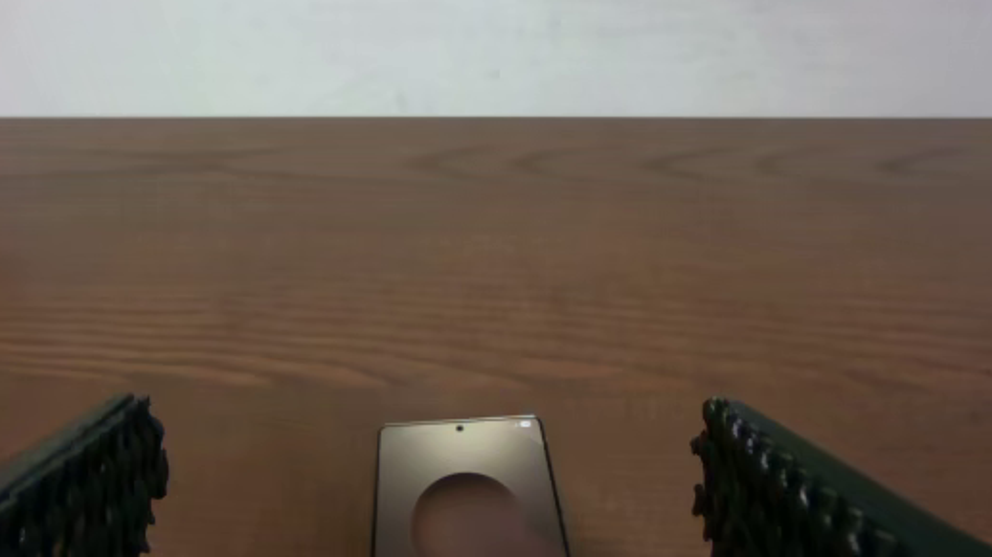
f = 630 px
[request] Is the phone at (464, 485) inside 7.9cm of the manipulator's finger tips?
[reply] No.
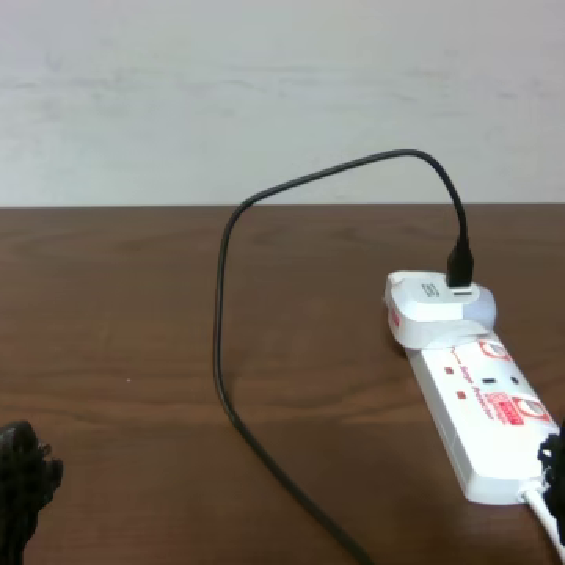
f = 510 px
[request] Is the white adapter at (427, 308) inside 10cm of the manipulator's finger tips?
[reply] No.
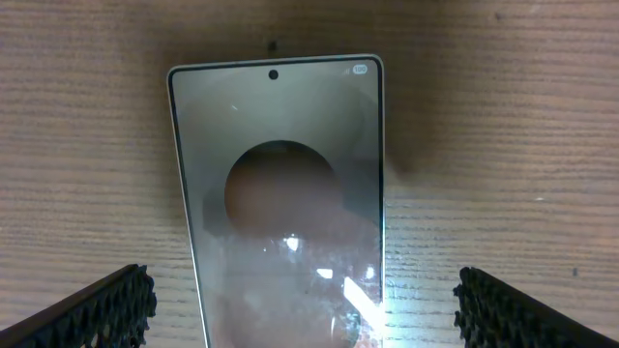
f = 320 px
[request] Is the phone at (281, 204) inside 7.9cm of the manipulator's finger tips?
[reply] Yes.
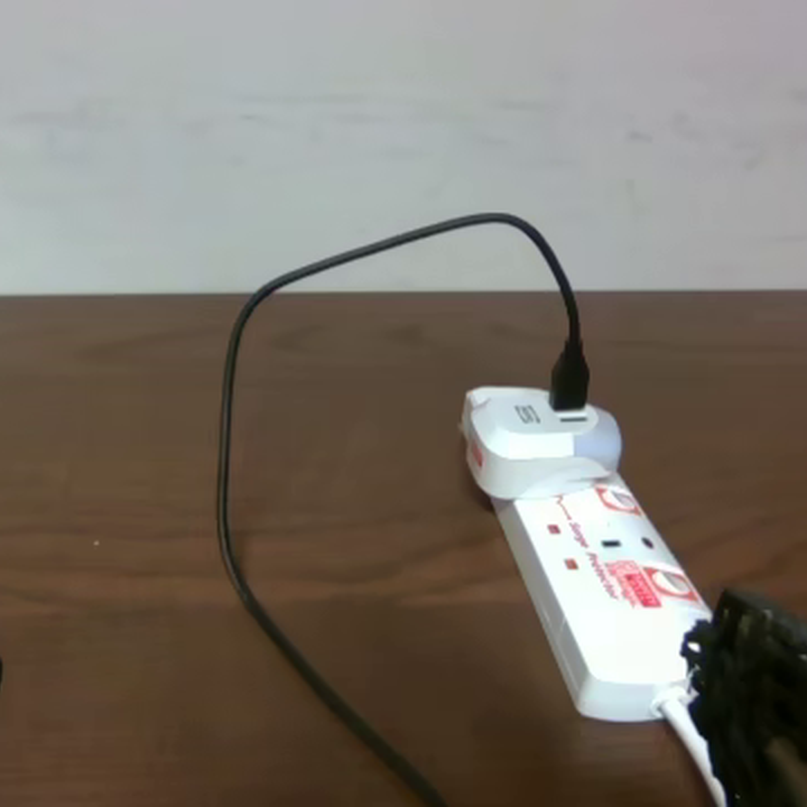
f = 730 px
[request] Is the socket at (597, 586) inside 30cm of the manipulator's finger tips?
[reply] Yes.
